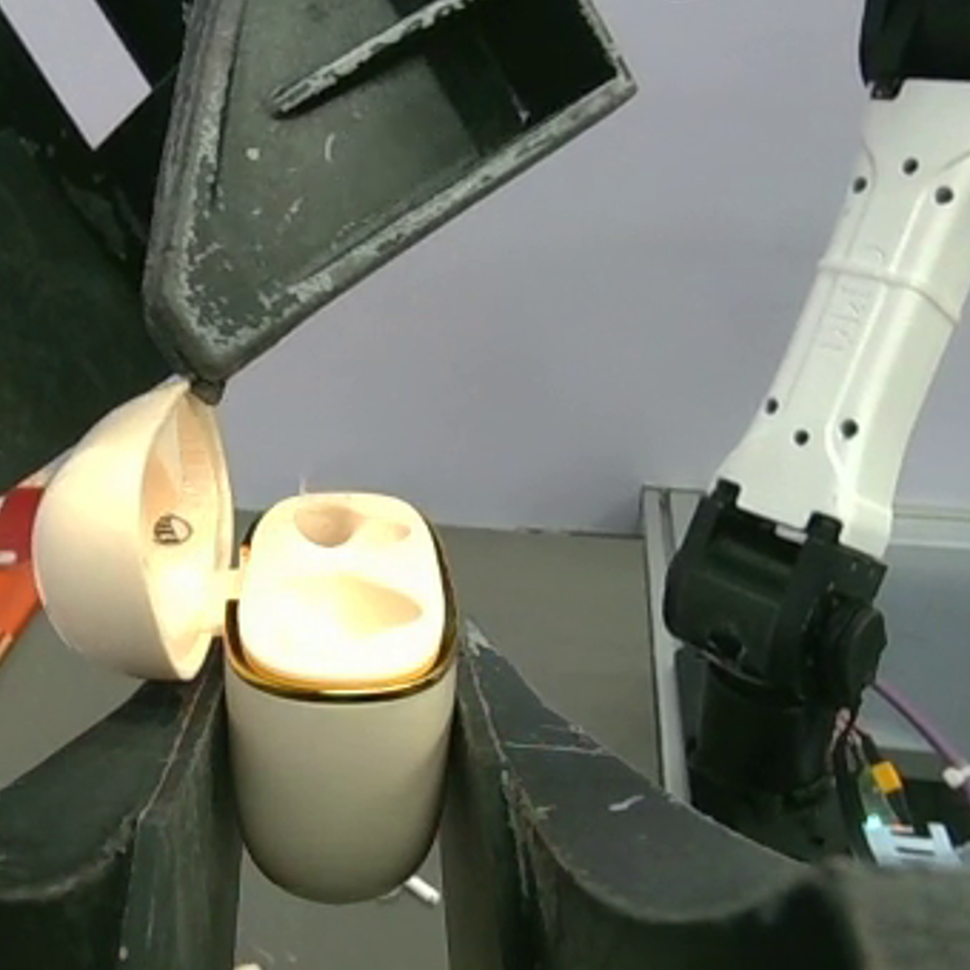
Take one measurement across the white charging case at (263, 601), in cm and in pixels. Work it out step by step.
True size ≈ 5.2 cm
Opposite edges: (106, 417), (442, 810)
Size in the image = √((442 - 106)² + (810 - 417)²) = 517 px
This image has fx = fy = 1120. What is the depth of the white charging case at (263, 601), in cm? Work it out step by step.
Depth = focal length × true size / size in the image = 1120 × 5.2 / 517 = 11.3 cm
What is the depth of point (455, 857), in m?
0.12
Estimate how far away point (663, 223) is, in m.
0.73
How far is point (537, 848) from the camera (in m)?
0.08
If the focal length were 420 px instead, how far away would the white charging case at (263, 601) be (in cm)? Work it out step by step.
Depth = focal length × true size / size in the image = 420 × 5.2 / 517 = 4.2 cm
